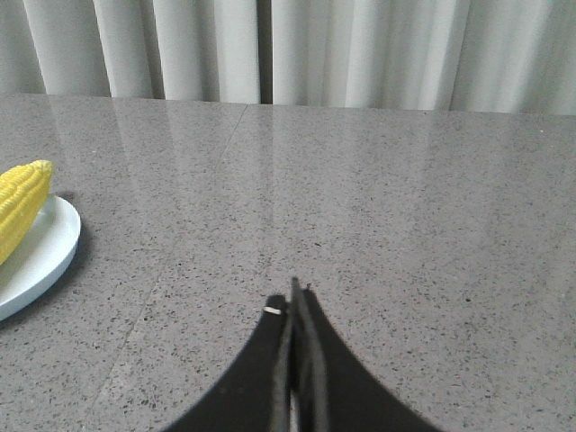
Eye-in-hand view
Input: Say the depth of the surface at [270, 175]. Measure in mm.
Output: About 500 mm.
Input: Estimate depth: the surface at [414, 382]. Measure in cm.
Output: About 27.2 cm.
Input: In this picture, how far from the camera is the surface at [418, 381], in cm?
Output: Maybe 27.4 cm.
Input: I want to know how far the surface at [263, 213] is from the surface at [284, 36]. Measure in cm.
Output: Best guess: 34.1 cm.
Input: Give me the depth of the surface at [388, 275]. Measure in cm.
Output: The surface at [388, 275] sits about 35.5 cm away.
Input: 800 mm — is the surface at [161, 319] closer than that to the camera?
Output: Yes
